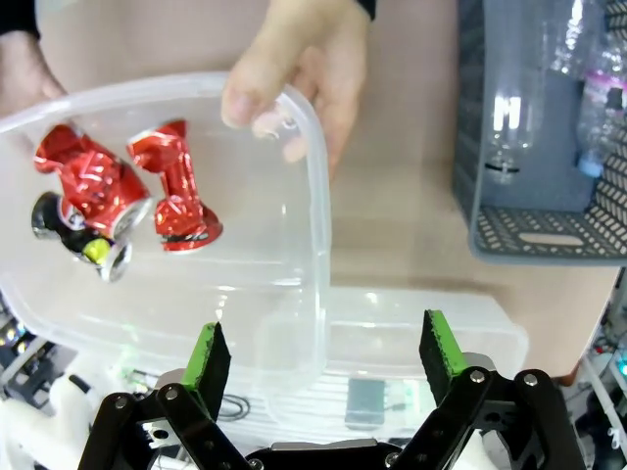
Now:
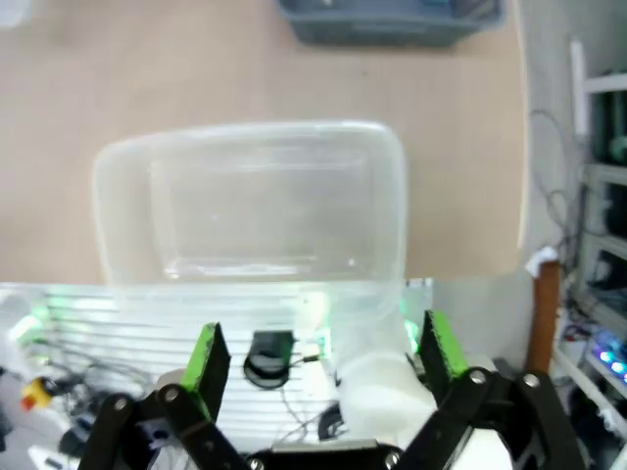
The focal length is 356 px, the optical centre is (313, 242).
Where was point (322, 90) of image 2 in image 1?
[466, 247]
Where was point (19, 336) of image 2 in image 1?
[117, 370]
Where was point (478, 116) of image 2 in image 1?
[584, 271]
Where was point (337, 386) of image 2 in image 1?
hidden
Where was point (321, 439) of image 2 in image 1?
hidden
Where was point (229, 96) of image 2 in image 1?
[378, 243]
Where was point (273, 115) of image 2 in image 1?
[418, 265]
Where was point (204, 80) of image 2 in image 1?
[353, 223]
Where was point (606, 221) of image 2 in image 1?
out of view
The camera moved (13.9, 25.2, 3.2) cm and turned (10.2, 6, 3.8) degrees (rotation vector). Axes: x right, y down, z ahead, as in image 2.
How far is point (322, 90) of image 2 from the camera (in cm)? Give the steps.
In image 1: (466, 247)
Lens distortion: too large to triangulate
Depth ≈ 39.8 cm
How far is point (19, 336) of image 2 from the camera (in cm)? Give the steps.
In image 1: (117, 370)
Lens distortion: too large to triangulate
Depth ≈ 57.6 cm
